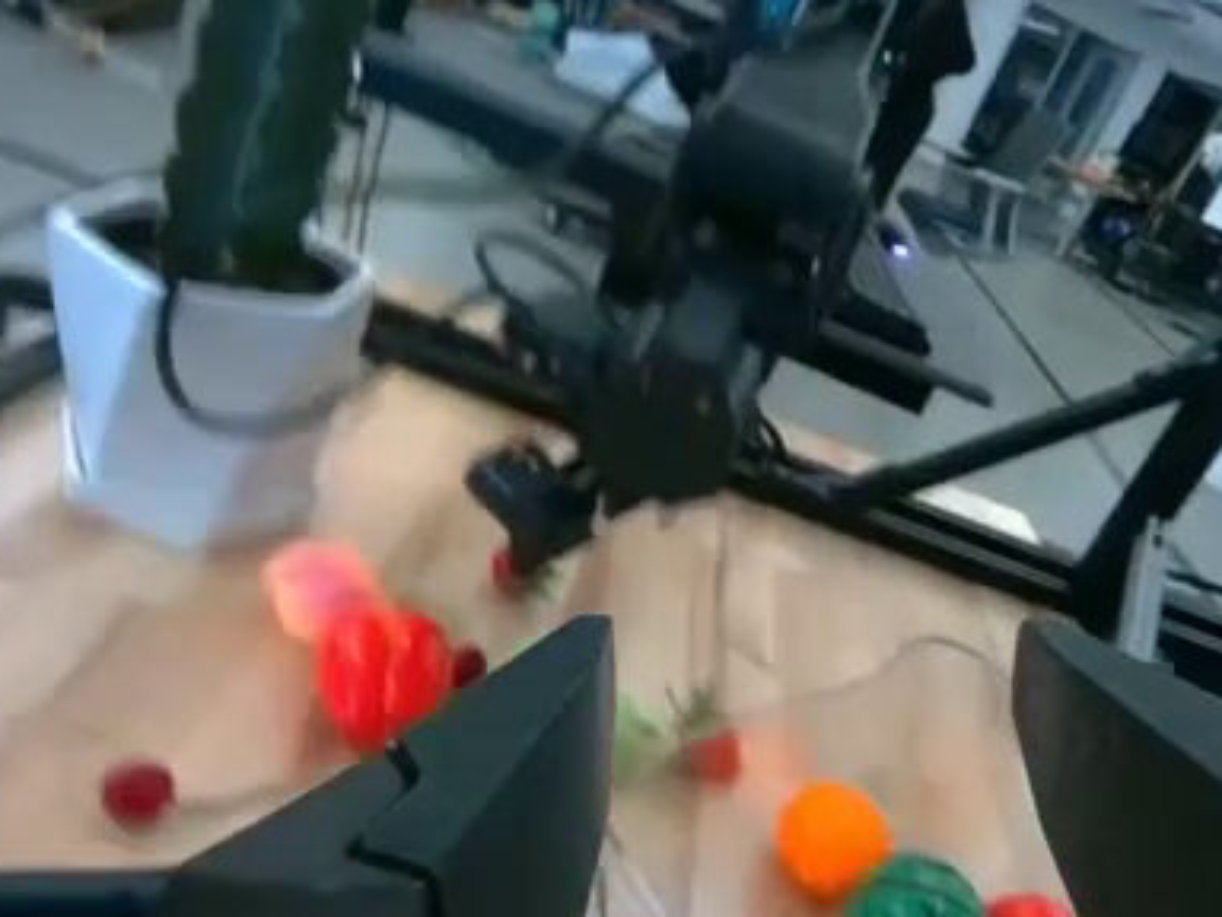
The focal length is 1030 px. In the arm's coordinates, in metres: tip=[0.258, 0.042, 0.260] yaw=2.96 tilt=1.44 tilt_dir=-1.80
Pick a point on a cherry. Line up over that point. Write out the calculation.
Cherry: pixel (138, 788)
Spot straight below the gripper: below the picture
Error right in the picture ≈ -0.124 m
Error up in the picture ≈ 0.162 m
Picture right, in the arm's axes = (cos(yaw), sin(yaw)) = (cos(2.96), sin(2.96)) = (-0.984, 0.181)
Picture up, in the arm's axes = (-sin(yaw), cos(yaw)) = (-0.181, -0.984)
Move = error right × picture right + error up × picture up = -0.124 × (-0.984, 0.181) + 0.162 × (-0.181, -0.984) = (0.093, -0.182) m
New position = tip + move = (0.258, 0.042) + (0.093, -0.182) = (0.351, -0.140) m
Distance to move = √(0.093² + (-0.182)²) = 0.204 m
Lined up to begin with (within 0.02 m)? 0.204 ≥ 0.02, so no
